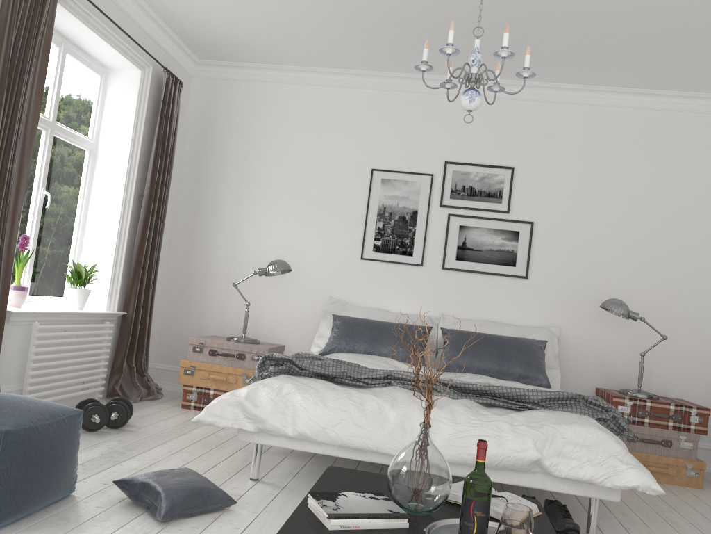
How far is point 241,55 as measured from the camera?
17.9 ft

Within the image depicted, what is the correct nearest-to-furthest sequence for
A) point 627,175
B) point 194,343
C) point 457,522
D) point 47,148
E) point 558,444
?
point 457,522 < point 558,444 < point 47,148 < point 194,343 < point 627,175

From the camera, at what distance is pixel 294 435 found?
2.99 meters

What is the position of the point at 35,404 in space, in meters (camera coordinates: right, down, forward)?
(-1.29, 0.55, 2.49)

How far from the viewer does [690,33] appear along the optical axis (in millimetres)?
4102

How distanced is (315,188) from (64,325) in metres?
2.39

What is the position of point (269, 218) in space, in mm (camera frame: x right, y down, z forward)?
(-780, -436, 5558)

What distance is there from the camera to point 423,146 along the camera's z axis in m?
5.41

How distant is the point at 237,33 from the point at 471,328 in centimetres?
304

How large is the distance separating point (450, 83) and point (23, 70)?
2.39 m

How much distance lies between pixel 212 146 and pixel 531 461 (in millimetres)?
4097

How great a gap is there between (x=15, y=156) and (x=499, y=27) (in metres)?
3.25

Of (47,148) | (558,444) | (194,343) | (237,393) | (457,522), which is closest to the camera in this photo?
(457,522)

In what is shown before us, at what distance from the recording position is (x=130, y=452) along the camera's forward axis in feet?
11.1

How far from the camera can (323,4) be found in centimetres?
434

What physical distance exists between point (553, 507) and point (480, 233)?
2704 millimetres

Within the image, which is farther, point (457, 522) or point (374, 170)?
point (374, 170)

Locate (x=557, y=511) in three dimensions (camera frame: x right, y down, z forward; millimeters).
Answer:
(977, 1178, 2971)

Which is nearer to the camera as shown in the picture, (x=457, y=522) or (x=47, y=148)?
(x=457, y=522)

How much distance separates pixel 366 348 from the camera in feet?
15.3

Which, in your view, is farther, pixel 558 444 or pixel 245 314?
pixel 245 314

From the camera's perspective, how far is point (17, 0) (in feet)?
11.0

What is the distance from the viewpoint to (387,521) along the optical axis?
1.82m
